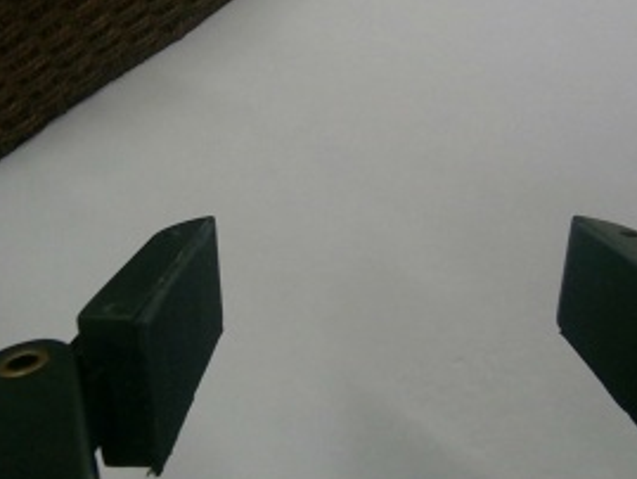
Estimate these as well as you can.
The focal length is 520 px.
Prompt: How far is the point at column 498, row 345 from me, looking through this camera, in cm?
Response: 19.9 centimeters.

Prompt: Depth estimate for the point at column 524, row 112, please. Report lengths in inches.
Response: 10.4 inches.

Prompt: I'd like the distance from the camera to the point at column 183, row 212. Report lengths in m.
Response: 0.282 meters.

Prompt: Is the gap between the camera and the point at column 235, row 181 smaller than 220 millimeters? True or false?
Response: False.

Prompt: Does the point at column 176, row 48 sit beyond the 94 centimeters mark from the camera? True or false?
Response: False.

